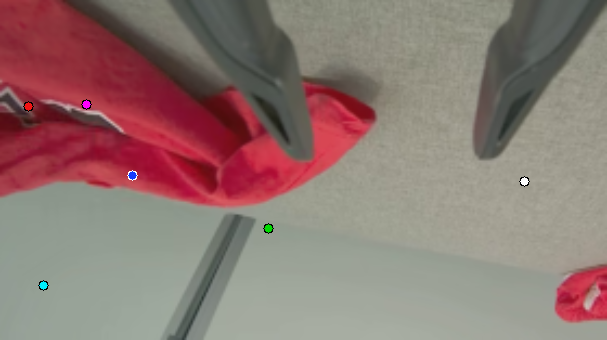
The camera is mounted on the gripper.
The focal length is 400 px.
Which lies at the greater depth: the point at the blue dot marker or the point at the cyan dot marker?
point at the cyan dot marker
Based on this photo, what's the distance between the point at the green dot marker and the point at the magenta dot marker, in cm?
55.6
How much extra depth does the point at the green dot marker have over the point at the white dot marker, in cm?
52.2
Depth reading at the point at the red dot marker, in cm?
28.0
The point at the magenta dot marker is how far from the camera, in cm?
23.6
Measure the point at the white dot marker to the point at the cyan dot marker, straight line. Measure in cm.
81.6
